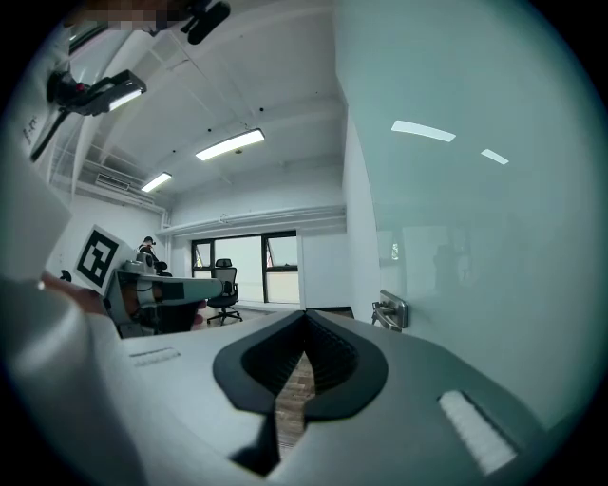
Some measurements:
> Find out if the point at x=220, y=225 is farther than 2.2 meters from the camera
Yes.
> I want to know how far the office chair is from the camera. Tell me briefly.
The camera is 2.7 meters from the office chair.
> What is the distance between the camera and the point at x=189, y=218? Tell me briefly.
Roughly 3.8 meters from the viewpoint.
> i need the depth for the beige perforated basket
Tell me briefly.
I can't tell, because I don't see any beige perforated basket.
